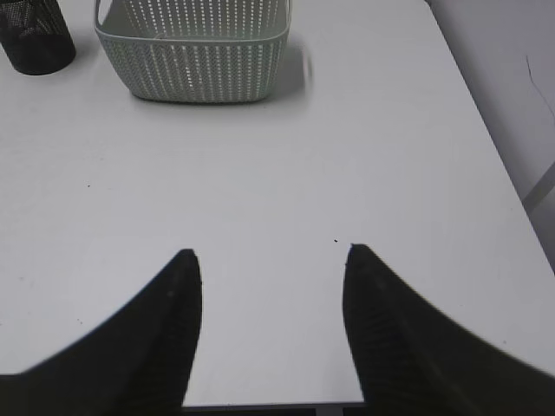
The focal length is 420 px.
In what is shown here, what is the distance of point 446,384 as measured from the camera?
6.2 cm

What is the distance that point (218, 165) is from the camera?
0.435m

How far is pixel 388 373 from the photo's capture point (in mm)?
86

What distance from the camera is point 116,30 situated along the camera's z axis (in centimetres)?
48.4

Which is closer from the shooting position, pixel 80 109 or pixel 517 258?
pixel 517 258

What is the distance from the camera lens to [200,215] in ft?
1.302

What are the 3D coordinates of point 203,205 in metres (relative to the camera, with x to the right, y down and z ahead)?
(-0.072, 0.013, 0.404)

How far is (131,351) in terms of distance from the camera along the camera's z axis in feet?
0.235

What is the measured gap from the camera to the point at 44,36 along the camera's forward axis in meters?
0.487

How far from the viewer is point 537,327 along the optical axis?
34.2 centimetres

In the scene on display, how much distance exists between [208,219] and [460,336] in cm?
33.2

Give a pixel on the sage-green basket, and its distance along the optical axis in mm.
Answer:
(196,48), 418 mm

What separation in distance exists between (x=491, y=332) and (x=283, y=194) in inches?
8.27

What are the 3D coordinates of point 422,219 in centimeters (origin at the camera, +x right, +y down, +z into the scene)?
(13.5, 2.6, 40.1)

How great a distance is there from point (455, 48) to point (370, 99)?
183 mm

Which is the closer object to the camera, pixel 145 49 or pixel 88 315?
pixel 88 315

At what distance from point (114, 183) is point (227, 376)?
21.7 cm

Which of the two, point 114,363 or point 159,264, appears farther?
point 159,264

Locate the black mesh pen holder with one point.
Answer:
(35, 39)
